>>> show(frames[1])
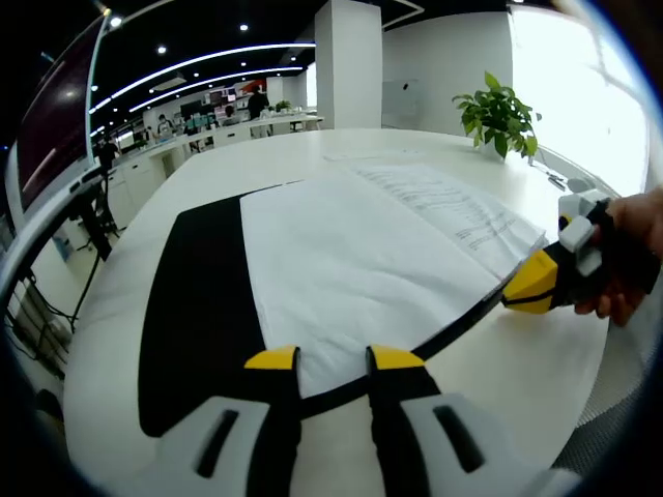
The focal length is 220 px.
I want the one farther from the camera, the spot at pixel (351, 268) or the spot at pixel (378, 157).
The spot at pixel (378, 157)
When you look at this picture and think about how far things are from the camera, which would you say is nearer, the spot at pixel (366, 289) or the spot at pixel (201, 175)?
The spot at pixel (366, 289)
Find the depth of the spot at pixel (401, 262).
7.0in
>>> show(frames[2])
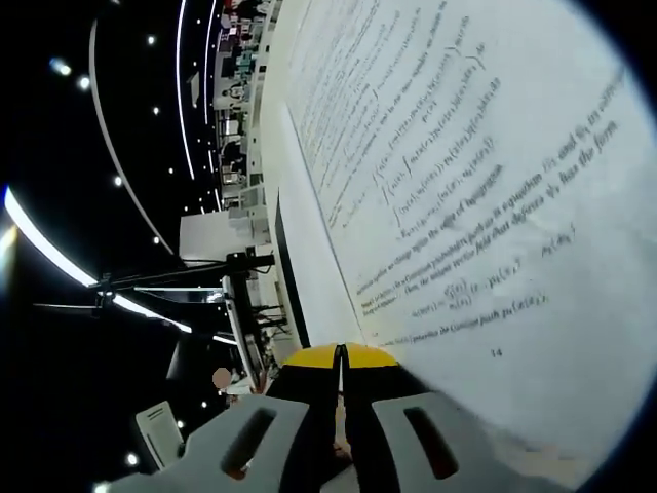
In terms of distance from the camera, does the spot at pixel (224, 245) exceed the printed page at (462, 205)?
Yes
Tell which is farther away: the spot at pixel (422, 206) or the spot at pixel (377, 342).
The spot at pixel (377, 342)
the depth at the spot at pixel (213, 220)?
155.2in
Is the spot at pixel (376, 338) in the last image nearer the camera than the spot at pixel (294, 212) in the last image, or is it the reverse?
The spot at pixel (376, 338) in the last image
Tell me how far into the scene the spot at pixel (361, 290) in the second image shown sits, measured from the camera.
4.3in
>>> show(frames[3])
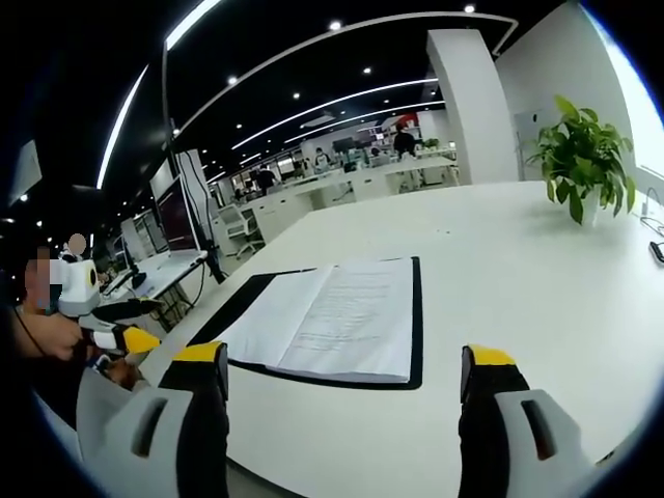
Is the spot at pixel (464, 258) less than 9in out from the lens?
No
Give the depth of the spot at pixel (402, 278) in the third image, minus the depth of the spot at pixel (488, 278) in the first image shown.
10.2in
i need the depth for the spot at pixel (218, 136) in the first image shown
69.3in
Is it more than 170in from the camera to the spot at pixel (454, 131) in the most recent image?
No
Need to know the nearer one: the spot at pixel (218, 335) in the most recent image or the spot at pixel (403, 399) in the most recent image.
The spot at pixel (403, 399) in the most recent image
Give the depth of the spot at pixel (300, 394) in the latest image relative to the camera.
9.5in
